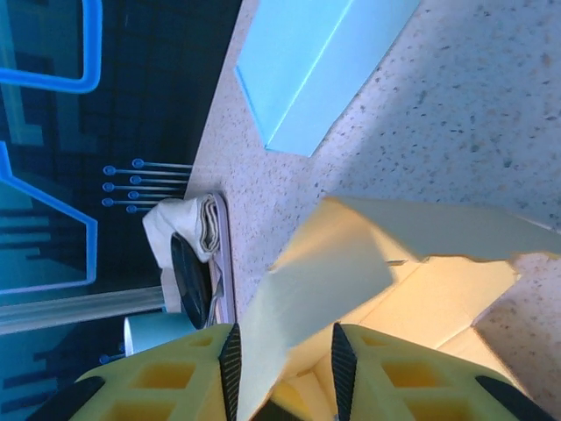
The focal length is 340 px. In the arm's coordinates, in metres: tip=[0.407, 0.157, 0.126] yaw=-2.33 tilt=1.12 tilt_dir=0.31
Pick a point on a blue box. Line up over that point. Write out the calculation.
Blue box: at (310, 52)
Spot straight below the gripper: (523, 288)
Gap right in the picture ≈ -0.095 m
Gap up in the picture ≈ 0.132 m
Picture right, in the arm's axes = (cos(yaw), sin(yaw)) = (cos(-2.33), sin(-2.33)) = (-0.688, -0.725)
Picture up, in the arm's axes = (-sin(yaw), cos(yaw)) = (0.725, -0.688)
Move = gap right * picture right + gap up * picture up = -0.095 * (-0.688, -0.725) + 0.132 * (0.725, -0.688) = (0.161, -0.022) m
New position = tip + move = (0.407, 0.157) + (0.161, -0.022) = (0.568, 0.135) m
Distance to move = sqrt(0.161^2 + (-0.022)^2) = 0.162 m
Lined up before the move (within 0.02 m)? 0.162 >= 0.02, so no
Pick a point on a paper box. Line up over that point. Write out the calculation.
Paper box: at (408, 271)
Spot straight below the gripper: (523, 288)
Gap right in the picture ≈ -0.059 m
Gap up in the picture ≈ -0.001 m
Picture right, in the arm's axes = (cos(yaw), sin(yaw)) = (cos(-2.33), sin(-2.33)) = (-0.688, -0.725)
Picture up, in the arm's axes = (-sin(yaw), cos(yaw)) = (0.725, -0.688)
Move = gap right * picture right + gap up * picture up = -0.059 * (-0.688, -0.725) + (-0.001) * (0.725, -0.688) = (0.040, 0.043) m
New position = tip + move = (0.407, 0.157) + (0.040, 0.043) = (0.447, 0.200) m
Distance to move = sqrt(0.040^2 + 0.043^2) = 0.059 m
Lined up before the move (within 0.02 m)? 0.059 >= 0.02, so no
